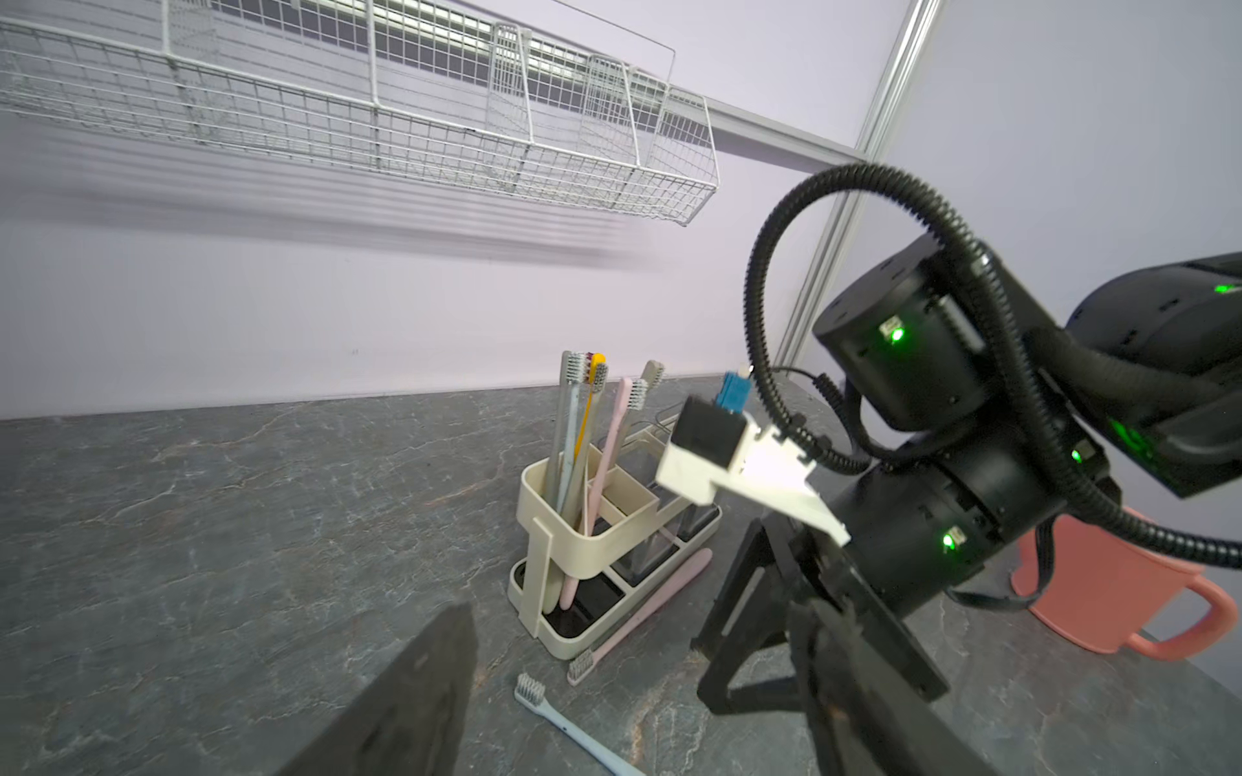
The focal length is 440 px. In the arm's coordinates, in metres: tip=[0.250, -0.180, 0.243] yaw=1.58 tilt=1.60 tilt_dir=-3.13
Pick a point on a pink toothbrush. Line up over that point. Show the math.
Pink toothbrush: pixel (584, 664)
Spot straight below the gripper: below the image
Gap right in the image ≈ 0.017 m
Gap up in the image ≈ 0.139 m
Image right, in the arm's axes = (cos(yaw), sin(yaw)) = (cos(1.58), sin(1.58)) = (-0.009, 1.000)
Image up, in the arm's axes = (-sin(yaw), cos(yaw)) = (-1.000, -0.009)
Move = gap right × image right + gap up × image up = 0.017 × (-0.009, 1.000) + 0.139 × (-1.000, -0.009) = (-0.139, 0.016) m
New position = tip + move = (0.250, -0.180) + (-0.139, 0.016) = (0.111, -0.164) m
Distance to move = √((-0.139)² + 0.016²) = 0.140 m
Already lined up (within 0.02 m)? 0.140 ≥ 0.02, so no
